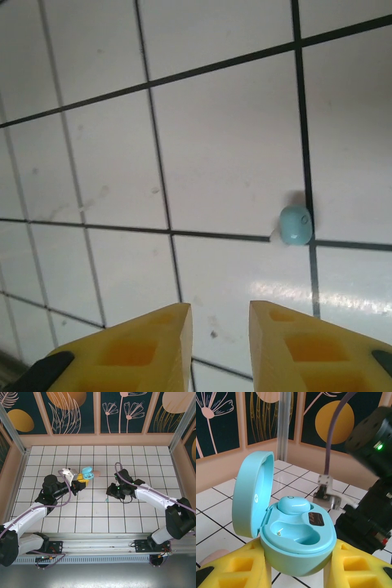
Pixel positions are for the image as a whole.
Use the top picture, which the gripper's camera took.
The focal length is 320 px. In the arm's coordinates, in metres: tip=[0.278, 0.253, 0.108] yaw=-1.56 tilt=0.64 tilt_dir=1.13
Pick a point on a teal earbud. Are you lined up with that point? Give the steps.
Teal earbud: at (296, 224)
Where the gripper would land if it went straight down: (319, 234)
Offset right in the image ≈ -0.009 m
Offset up in the image ≈ 0.006 m
Image right, in the arm's axes = (cos(yaw), sin(yaw)) = (cos(-1.56), sin(-1.56)) = (0.011, -1.000)
Image up, in the arm's axes = (-sin(yaw), cos(yaw)) = (1.000, 0.011)
Move = offset right × image right + offset up × image up = -0.009 × (0.011, -1.000) + 0.006 × (1.000, 0.011) = (0.006, 0.009) m
Goal = tip + move = (0.278, 0.253) + (0.006, 0.009) = (0.284, 0.262) m
Distance to move = √(0.006² + 0.009²) = 0.011 m
Lined up (within 0.02 m)? 0.011 < 0.02, so yes
